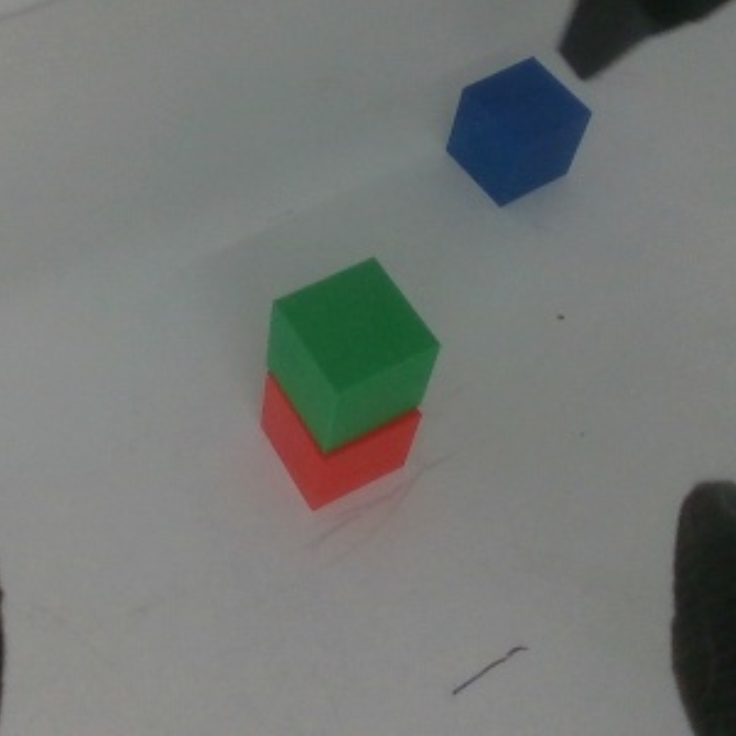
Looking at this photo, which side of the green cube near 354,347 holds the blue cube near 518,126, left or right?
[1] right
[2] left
[1]
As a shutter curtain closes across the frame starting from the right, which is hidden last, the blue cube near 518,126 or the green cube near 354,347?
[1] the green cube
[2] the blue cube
[1]
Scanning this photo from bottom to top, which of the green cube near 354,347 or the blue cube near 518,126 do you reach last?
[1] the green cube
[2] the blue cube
[2]
